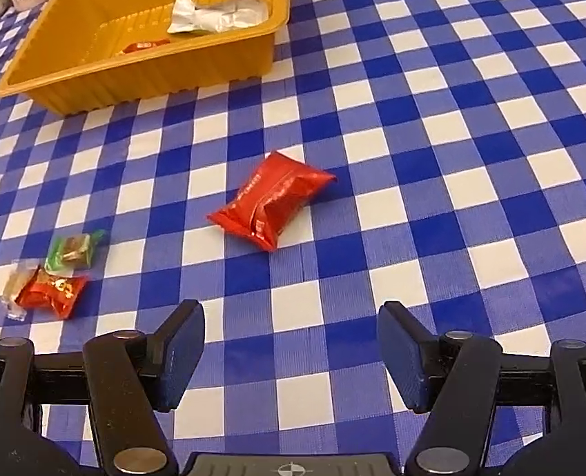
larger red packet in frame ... yes
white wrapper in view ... yes
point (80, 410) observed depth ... 26.5 cm
